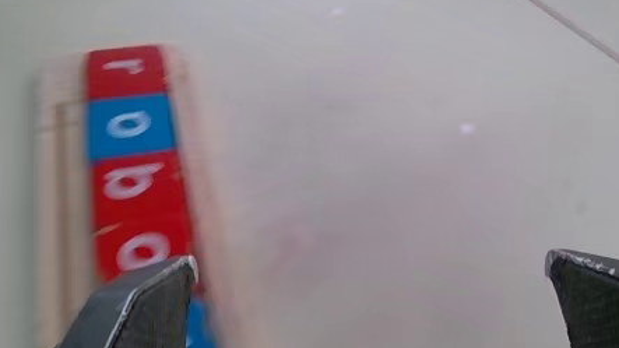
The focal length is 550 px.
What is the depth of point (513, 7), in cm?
29.7
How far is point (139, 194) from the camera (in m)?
0.20
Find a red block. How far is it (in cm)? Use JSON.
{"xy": [130, 70], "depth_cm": 23.4}
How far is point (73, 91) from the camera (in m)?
0.23
